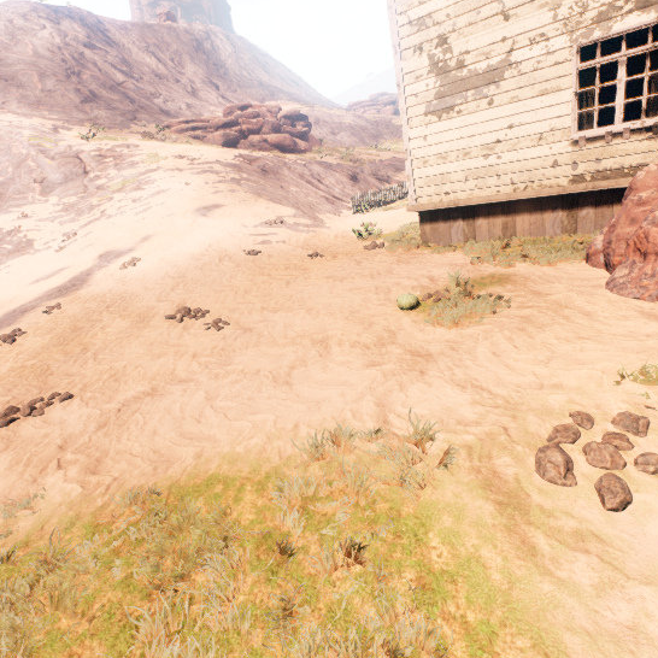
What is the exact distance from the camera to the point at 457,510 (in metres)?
2.32

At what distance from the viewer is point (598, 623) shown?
5.48 feet

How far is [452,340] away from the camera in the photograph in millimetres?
4513

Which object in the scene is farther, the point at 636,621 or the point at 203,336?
the point at 203,336

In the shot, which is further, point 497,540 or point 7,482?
point 7,482

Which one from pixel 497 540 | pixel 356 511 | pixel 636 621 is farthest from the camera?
pixel 356 511

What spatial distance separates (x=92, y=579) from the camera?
2.23 m

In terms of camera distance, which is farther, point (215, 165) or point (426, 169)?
point (215, 165)

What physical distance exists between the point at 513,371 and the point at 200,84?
6264cm

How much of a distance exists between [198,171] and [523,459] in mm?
20343

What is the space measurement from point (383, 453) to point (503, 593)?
120 cm

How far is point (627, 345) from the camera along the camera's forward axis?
3.66 metres

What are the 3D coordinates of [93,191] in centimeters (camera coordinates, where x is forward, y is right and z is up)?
(1928, -1165, 685)

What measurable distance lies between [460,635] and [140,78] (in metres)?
53.4

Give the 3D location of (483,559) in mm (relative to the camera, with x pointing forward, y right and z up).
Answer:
(2027, 816, -1211)

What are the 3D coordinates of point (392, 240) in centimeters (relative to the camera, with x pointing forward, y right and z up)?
(1046, 174, 242)

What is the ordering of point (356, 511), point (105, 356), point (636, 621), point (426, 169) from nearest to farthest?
point (636, 621) → point (356, 511) → point (105, 356) → point (426, 169)

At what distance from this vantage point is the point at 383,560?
2.12 metres

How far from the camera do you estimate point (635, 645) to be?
1.58 meters

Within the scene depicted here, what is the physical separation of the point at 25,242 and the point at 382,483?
1944 centimetres

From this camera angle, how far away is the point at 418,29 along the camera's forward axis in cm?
771

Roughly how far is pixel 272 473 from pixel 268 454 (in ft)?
0.80

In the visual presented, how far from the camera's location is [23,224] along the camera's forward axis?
17.5 m
